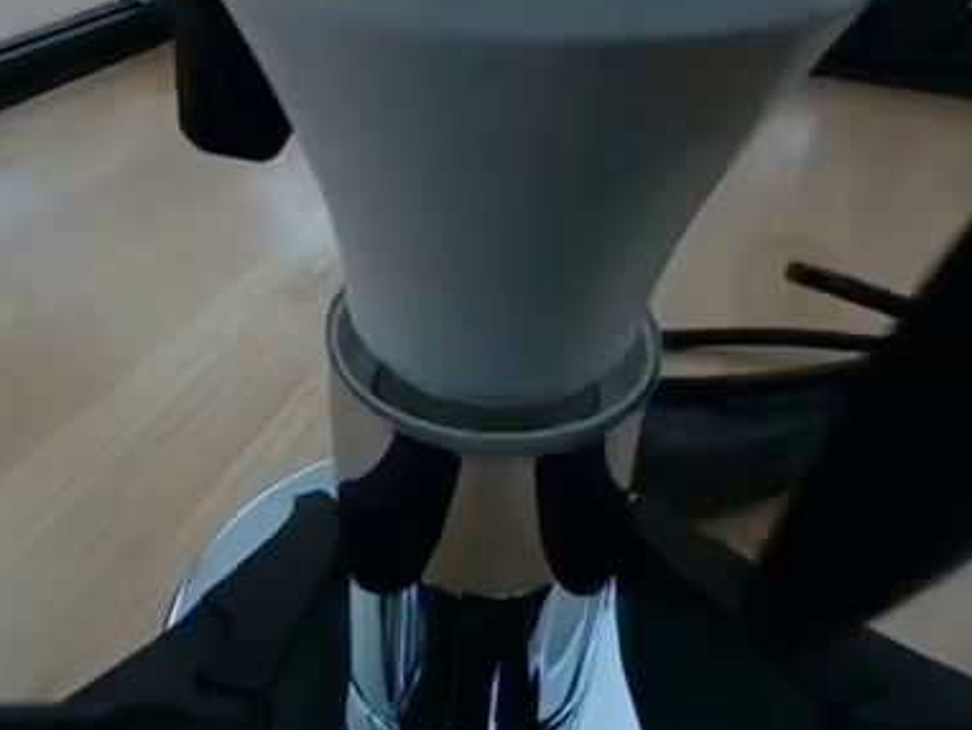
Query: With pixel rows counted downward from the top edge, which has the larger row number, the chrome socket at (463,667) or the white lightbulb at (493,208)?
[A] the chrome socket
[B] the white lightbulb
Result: A
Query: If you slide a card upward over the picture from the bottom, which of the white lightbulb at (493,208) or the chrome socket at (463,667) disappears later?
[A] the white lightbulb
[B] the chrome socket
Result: A
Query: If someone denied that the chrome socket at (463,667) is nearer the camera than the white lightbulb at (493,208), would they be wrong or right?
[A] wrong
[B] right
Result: B
